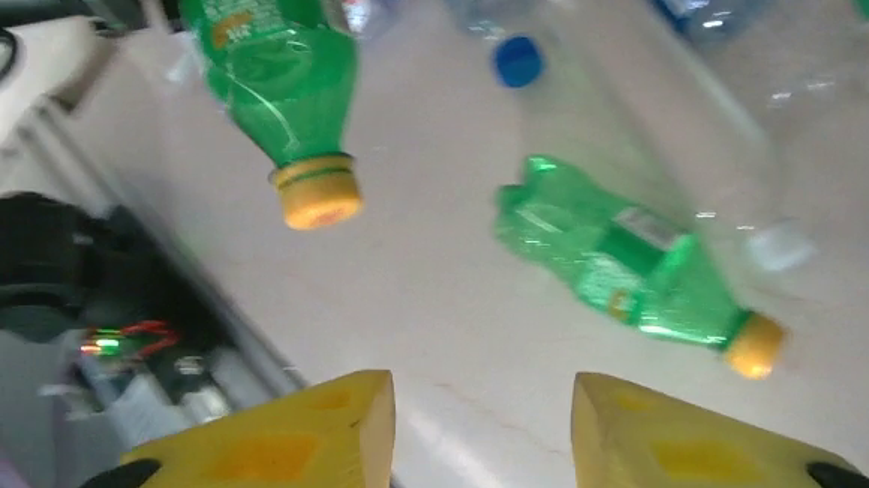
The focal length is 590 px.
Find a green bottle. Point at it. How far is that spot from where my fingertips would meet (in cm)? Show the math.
Where the fingertips would meet: pixel (485, 399), depth: about 9.4 cm
Green bottle: pixel (261, 8), depth: about 21.5 cm
Ahead = object depth - fingertip depth = 21.5 - 9.4 = 12.1 cm
Right of the fingertips: about -8.0 cm
Down from the fingertips: about -10.0 cm
Total distance = sqrt(ahead^2 + right^2 + down^2) = sqrt(12.1^2 + (-8.0)^2 + (-10.0)^2) = 17.6 cm
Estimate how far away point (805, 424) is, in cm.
28.9
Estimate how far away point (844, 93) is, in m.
0.33
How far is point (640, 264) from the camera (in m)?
0.28
